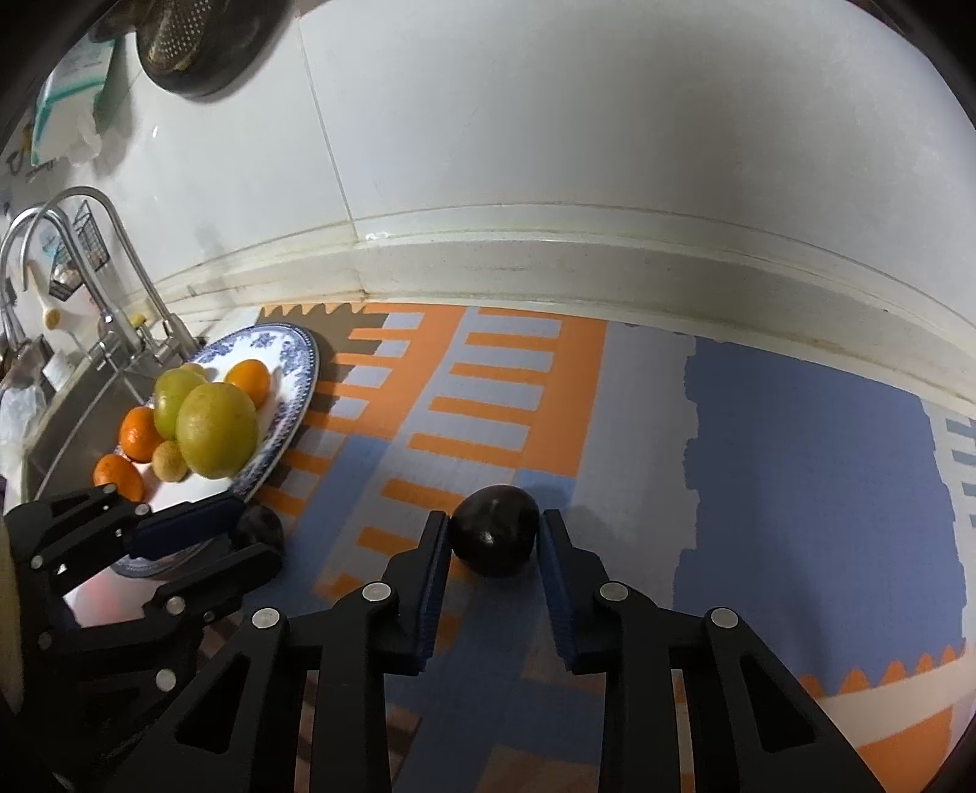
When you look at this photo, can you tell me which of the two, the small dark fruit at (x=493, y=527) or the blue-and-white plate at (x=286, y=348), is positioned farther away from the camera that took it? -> blue-and-white plate
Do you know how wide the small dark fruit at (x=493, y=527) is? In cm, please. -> 2.6
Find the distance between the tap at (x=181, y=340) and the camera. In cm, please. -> 28.8
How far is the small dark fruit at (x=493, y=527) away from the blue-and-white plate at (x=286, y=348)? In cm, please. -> 20.4
